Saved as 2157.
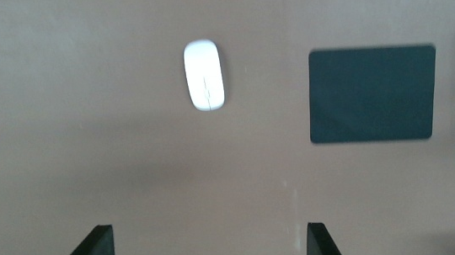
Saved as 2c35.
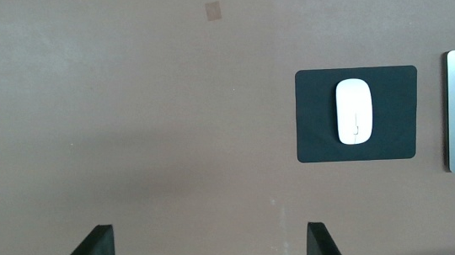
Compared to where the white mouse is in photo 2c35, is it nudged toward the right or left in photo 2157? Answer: left
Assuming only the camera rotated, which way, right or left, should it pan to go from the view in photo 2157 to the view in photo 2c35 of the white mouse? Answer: left
